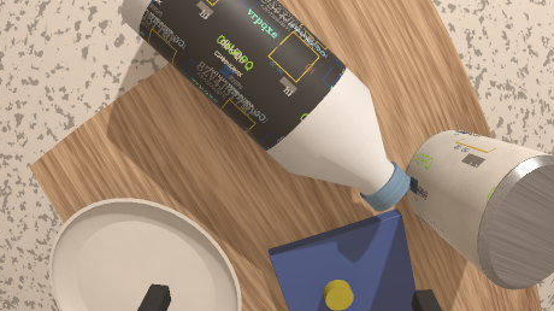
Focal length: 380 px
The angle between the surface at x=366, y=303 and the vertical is 90°.
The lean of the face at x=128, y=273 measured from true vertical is 90°.
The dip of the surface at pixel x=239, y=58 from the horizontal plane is 10°.
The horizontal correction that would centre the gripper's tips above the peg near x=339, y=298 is 6.8 cm.
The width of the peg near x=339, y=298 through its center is 2.0 cm.
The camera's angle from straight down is 10°.
